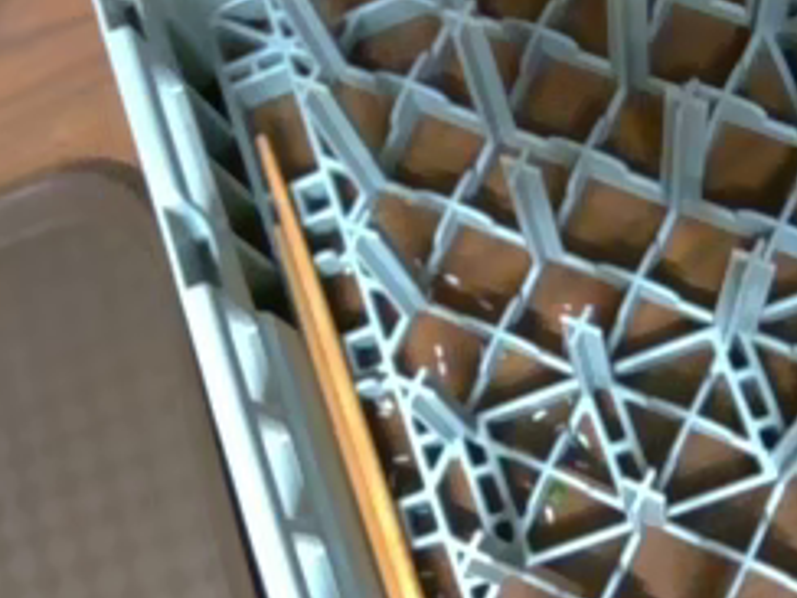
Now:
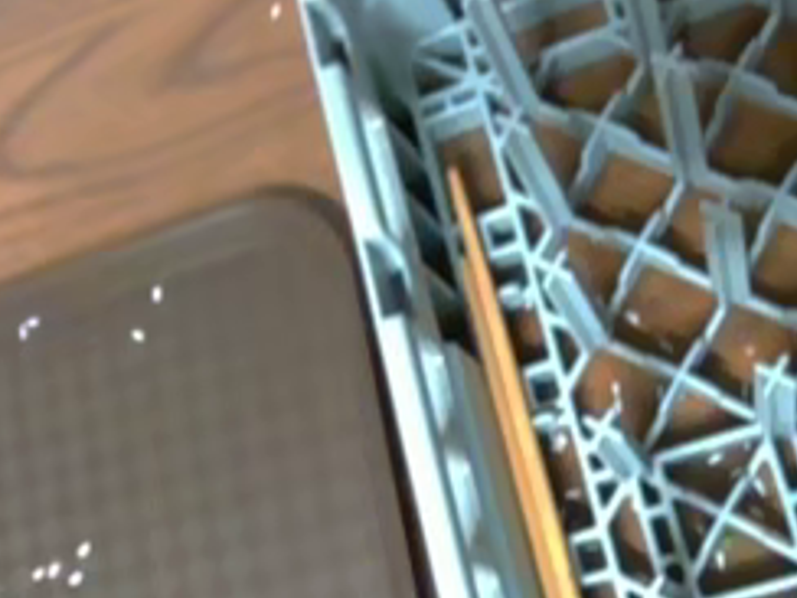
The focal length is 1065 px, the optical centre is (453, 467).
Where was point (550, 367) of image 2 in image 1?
[370, 332]
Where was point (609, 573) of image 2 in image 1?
[439, 535]
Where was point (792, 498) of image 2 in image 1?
[613, 448]
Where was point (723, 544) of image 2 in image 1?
[550, 498]
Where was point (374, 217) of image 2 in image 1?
[173, 185]
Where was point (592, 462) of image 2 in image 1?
[416, 425]
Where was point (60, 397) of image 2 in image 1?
out of view
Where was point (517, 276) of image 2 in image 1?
[333, 242]
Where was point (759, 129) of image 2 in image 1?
[564, 86]
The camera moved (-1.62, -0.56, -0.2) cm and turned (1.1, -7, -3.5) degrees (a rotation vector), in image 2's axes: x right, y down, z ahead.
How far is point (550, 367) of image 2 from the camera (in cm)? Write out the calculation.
Match in image 1: (370, 332)
Lens distortion: small
Corrected for the turn = (370, 332) rotated by (-1.1, 7, 3.5) degrees = (508, 352)
Shift in x = 508 - 550 = -42 px
Pixels from centre = 508 - 453 = 55 px
Depth = (focal length × move right - pixels from centre × move ahead) / shift = (1065 × (-1.62) - 55 × (-0.2)) / (-42) = (-1725.3 - (-11)) / (-42) = -1714.3 / (-42) = 40.8 cm
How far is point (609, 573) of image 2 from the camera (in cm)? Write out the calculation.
Match in image 1: (439, 535)
Lens distortion: small
Corrected for the turn = (439, 535) rotated by (-1.1, 7, 3.5) degrees = (565, 559)
Shift in x = 565 - 609 = -44 px
Pixels from centre = 565 - 453 = 112 px
Depth = (focal length × move right - pixels from centre × move ahead) / shift = (1065 × (-1.62) - 112 × (-0.2)) / (-44) = (-1725.3 - (-22.4)) / (-44) = -1702.9 / (-44) = 38.7 cm
